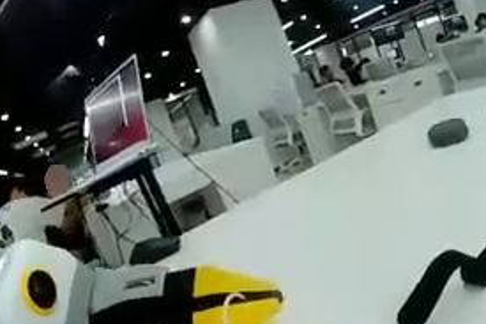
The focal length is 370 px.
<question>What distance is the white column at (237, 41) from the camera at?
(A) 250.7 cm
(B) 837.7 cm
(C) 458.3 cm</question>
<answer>C</answer>
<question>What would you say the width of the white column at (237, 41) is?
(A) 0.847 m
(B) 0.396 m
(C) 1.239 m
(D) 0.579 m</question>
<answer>C</answer>
